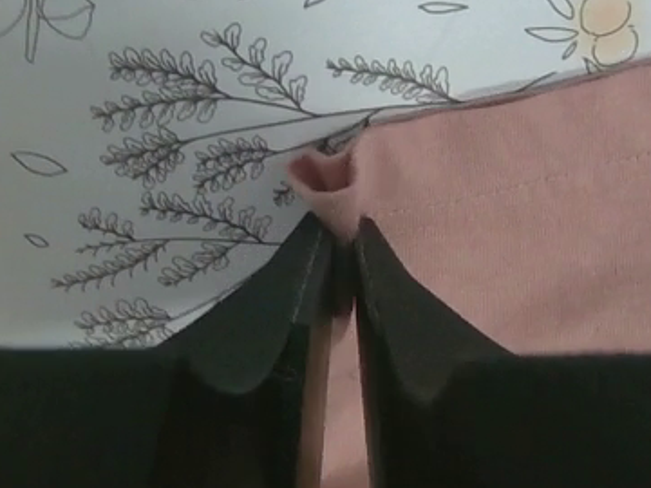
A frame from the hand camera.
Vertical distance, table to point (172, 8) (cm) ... 0
